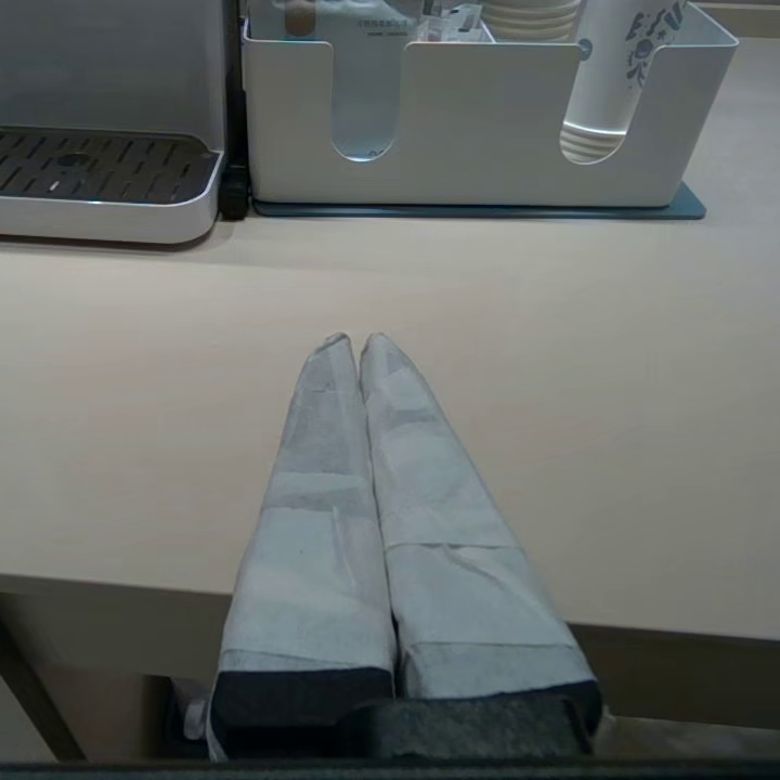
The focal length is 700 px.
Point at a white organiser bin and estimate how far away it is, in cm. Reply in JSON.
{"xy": [476, 155], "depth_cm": 43.5}
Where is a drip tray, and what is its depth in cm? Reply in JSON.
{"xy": [95, 185], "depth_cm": 42.4}
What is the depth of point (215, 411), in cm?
33.0
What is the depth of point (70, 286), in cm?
39.9
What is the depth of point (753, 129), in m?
0.57
